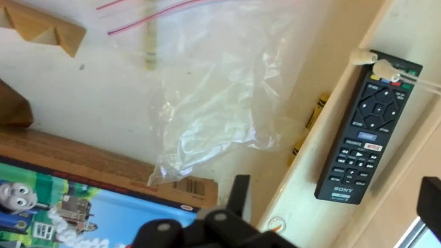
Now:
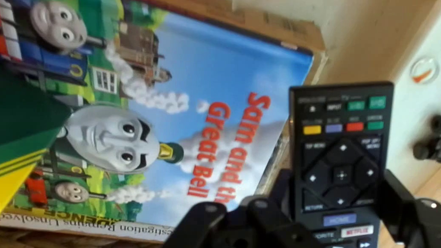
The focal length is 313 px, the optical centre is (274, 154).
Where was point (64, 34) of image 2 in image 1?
[18, 201]
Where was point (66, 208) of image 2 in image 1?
out of view
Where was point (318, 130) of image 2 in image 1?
out of view
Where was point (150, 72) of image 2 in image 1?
[80, 225]
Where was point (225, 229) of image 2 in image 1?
on the gripper
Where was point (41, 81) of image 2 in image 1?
out of view
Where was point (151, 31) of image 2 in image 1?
[86, 200]
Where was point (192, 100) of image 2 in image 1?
[111, 243]
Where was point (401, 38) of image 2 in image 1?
[275, 192]
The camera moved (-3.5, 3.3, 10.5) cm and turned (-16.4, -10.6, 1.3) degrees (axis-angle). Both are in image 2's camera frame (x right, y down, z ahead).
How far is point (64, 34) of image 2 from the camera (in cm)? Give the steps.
Same point in image 1: (18, 201)
Lens distortion: small
Without the rotation = (18, 201) rotated by (16.4, 10.6, -1.3) degrees = (104, 115)
Shift in y = 115 − 34 = 81 px
Pixels from centre = 115 − 154 = -39 px
Depth = (focal length × move down − pixels from centre × move ahead) / shift = (313 × 3.3 − (-39) × 10.5) / 81 = (1032.9 − (-409.5)) / 81 = 1442.4 / 81 = 17.8 cm
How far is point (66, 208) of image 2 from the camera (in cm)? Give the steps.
Same point in image 1: out of view, so can't triangulate
Estimated depth ≈ 28.0 cm
